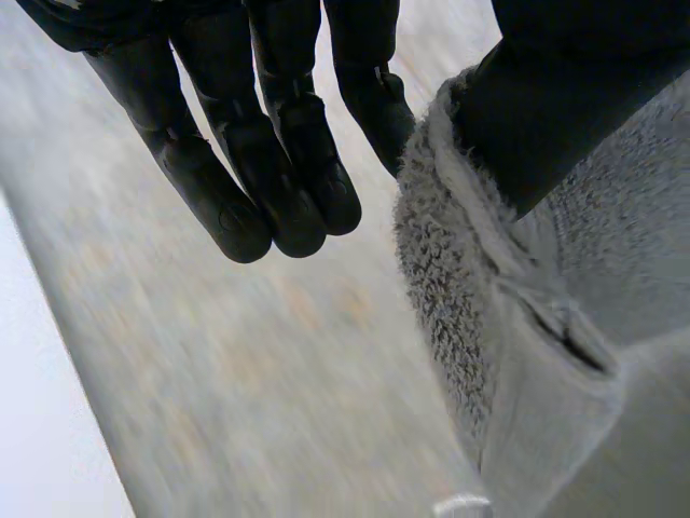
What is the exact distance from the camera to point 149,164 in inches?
23.96

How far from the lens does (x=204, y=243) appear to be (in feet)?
1.920

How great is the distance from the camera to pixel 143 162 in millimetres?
610

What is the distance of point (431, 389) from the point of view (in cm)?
51.5
